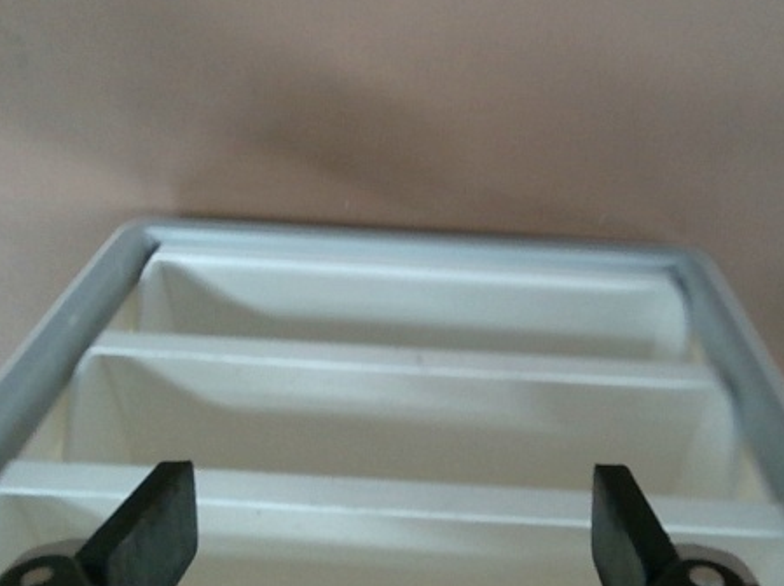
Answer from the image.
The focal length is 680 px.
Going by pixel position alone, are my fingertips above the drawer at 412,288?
no
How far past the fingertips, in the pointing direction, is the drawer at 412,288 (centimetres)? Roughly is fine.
16 cm
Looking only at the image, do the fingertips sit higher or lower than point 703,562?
higher
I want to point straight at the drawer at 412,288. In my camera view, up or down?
up
